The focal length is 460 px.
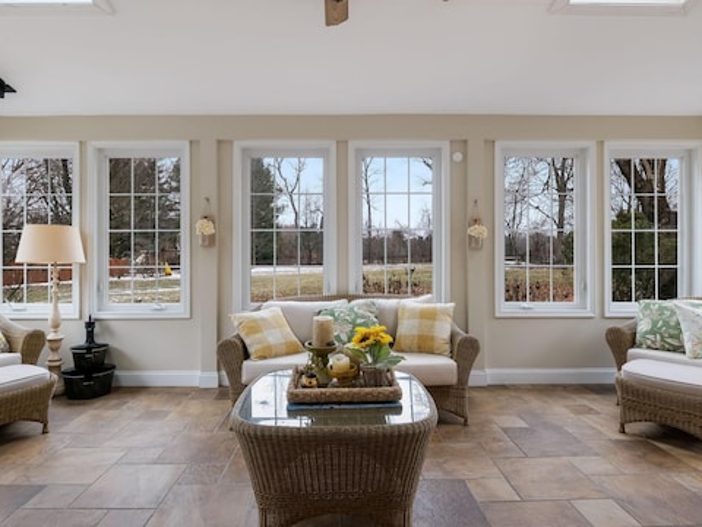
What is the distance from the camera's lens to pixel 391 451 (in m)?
1.89

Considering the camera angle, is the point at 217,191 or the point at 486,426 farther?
the point at 217,191

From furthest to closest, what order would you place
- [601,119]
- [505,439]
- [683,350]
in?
1. [601,119]
2. [683,350]
3. [505,439]

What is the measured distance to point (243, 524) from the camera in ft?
6.69

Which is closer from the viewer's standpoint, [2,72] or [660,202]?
[2,72]

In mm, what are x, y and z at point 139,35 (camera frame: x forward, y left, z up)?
(3156, 1482, 1592)

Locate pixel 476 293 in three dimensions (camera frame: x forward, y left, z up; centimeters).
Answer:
(420, -114, -27)

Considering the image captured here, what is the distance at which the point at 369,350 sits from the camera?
7.69ft

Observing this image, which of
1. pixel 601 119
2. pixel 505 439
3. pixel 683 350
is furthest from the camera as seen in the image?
pixel 601 119

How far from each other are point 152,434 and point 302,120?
283 cm

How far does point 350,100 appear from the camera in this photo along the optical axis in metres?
3.95

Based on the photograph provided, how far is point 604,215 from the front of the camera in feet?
14.1

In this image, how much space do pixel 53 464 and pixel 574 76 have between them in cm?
453

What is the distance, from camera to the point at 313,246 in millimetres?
4352

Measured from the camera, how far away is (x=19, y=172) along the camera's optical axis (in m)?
4.22

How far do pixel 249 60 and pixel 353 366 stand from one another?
2454 mm

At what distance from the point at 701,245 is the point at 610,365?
1390 mm

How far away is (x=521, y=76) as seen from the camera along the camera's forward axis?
3.68 meters

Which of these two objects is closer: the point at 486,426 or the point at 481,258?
the point at 486,426

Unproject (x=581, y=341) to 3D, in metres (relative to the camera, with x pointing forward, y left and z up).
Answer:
(4.30, -2.15, -0.73)

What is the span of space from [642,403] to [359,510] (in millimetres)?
2147

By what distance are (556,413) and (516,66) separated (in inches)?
105

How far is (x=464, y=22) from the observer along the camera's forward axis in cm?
313
